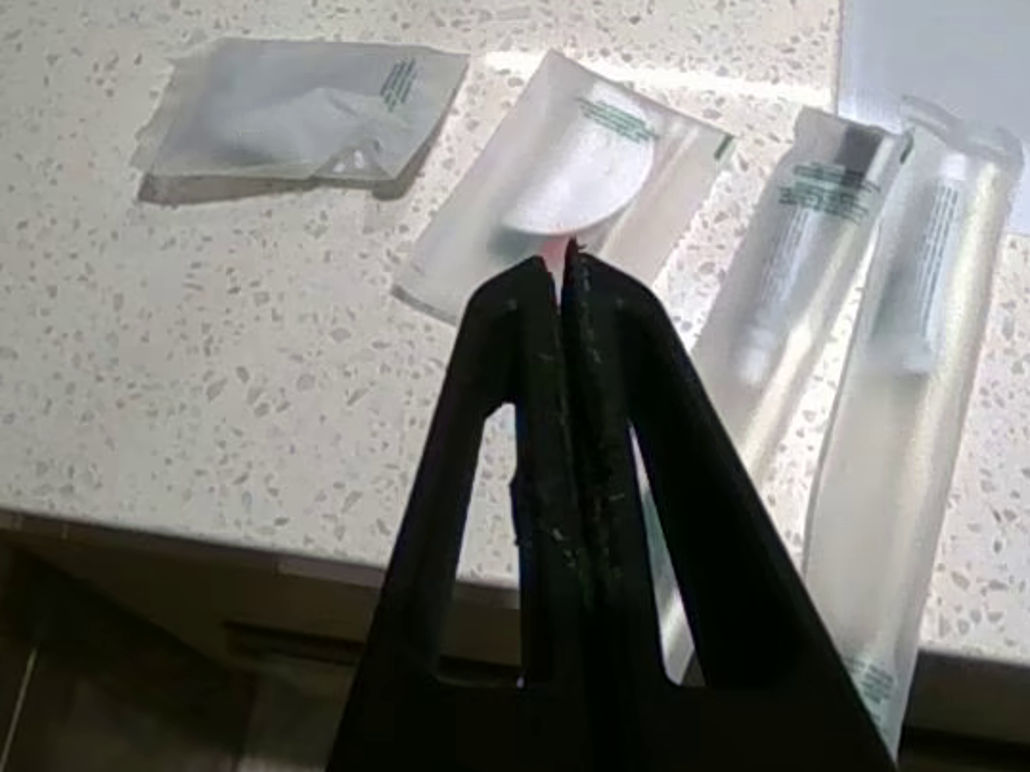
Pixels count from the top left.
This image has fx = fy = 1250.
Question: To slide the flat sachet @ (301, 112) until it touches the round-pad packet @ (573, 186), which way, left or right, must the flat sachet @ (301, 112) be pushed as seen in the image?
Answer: right

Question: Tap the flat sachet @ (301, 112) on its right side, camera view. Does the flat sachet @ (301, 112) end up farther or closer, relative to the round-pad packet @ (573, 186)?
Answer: farther

